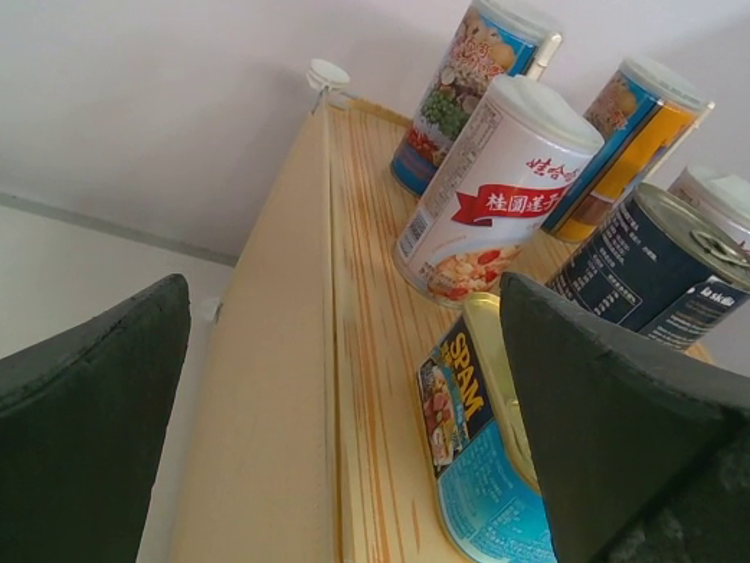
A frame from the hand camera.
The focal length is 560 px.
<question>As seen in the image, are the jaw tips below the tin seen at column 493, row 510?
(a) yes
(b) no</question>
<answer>b</answer>
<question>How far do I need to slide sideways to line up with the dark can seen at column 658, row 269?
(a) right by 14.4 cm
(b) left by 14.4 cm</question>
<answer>a</answer>
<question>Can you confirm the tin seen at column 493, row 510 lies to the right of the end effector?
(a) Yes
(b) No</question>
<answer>a</answer>
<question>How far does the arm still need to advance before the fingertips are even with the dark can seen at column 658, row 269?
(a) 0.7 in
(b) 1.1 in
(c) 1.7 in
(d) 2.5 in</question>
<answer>d</answer>
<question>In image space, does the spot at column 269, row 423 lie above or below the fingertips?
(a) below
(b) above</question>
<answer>a</answer>
